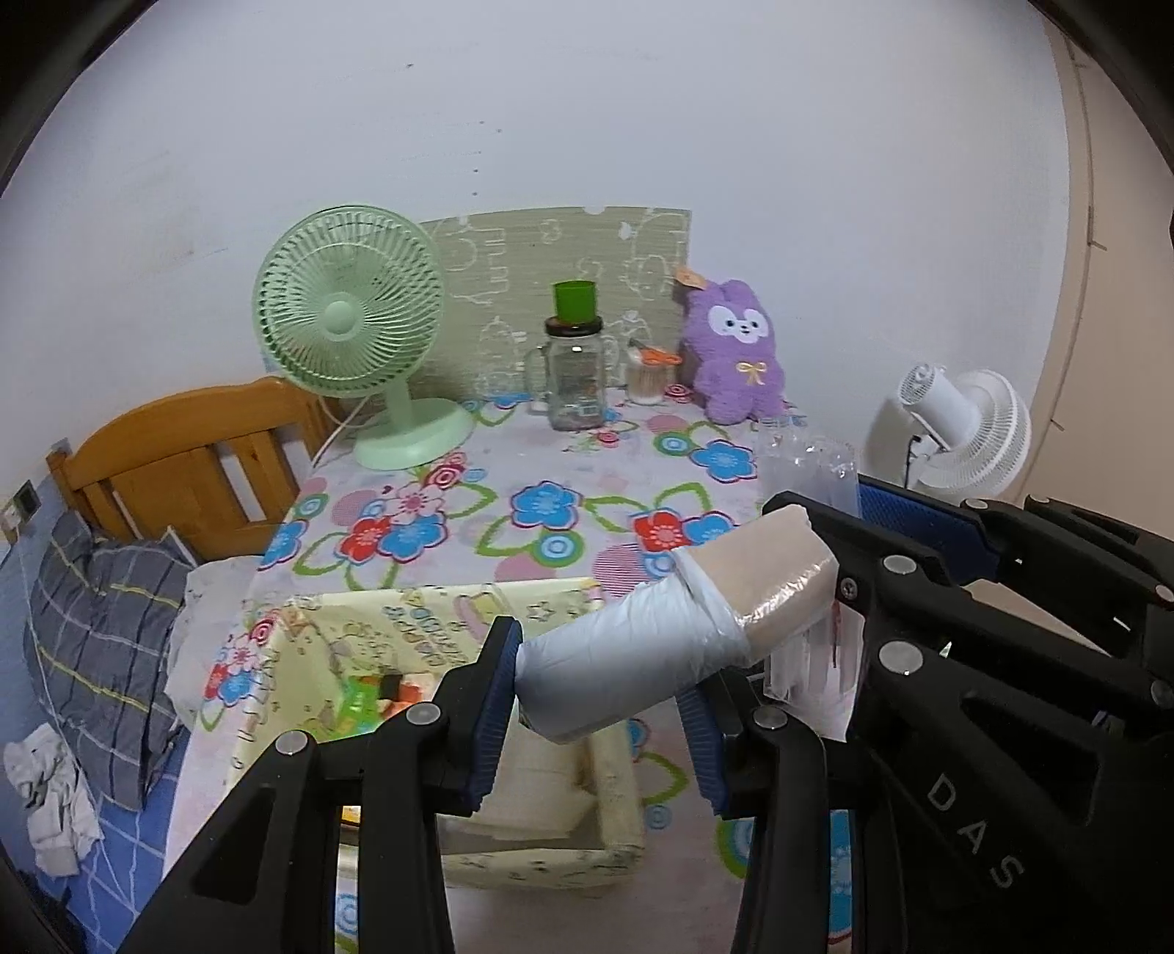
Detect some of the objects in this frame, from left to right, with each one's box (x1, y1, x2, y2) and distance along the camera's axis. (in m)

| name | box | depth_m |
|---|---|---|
| green desk fan | [253, 205, 473, 471] | 0.354 |
| glass jar | [525, 317, 607, 431] | 0.538 |
| purple plush toy | [682, 280, 784, 425] | 0.564 |

